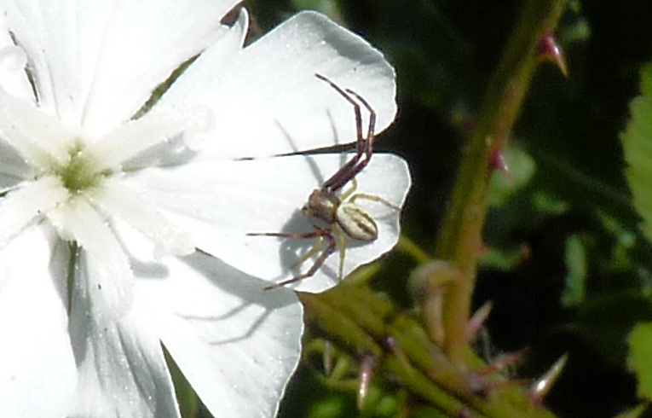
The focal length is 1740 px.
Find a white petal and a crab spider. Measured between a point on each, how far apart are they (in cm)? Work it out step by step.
White petal: pixel (271, 210), depth: about 7.5 cm
Crab spider: pixel (336, 204), depth: about 7.6 cm
Difference across the image: about 0.3 cm
Depth difference = 7.6 - 7.5 = 0.1 cm
Total distance = sqrt(difference across the image^2 + depth difference^2) = sqrt(0.3^2 + 0.1^2) = 0.3 cm
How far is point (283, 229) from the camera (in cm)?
7.5
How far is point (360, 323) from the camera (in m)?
0.080
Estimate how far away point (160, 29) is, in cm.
7.5
